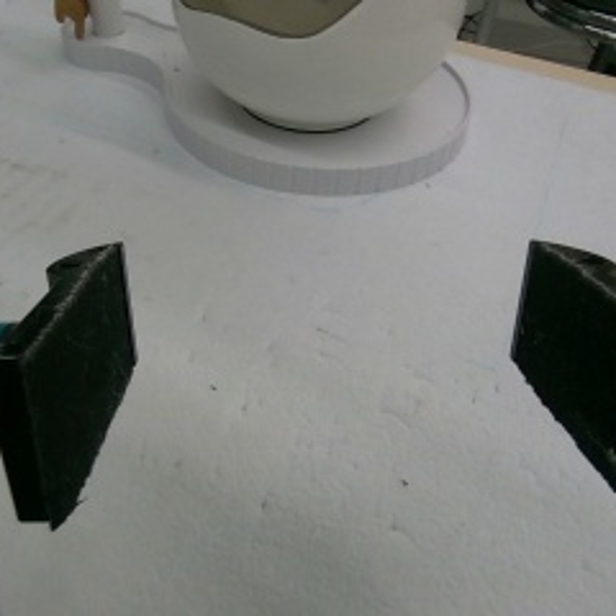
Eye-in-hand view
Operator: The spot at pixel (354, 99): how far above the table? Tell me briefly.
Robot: Its height is 40 millimeters.
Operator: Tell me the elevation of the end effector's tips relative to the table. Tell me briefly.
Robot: The drop is 71 millimeters.
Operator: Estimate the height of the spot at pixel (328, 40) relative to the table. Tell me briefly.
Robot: It's 69 millimeters up.
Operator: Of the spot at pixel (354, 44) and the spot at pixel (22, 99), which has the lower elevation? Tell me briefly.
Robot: The spot at pixel (22, 99) is lower.
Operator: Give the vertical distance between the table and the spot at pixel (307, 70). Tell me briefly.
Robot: It's 56 millimeters up.
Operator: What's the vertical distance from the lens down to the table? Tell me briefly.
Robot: It's 158 millimeters up.
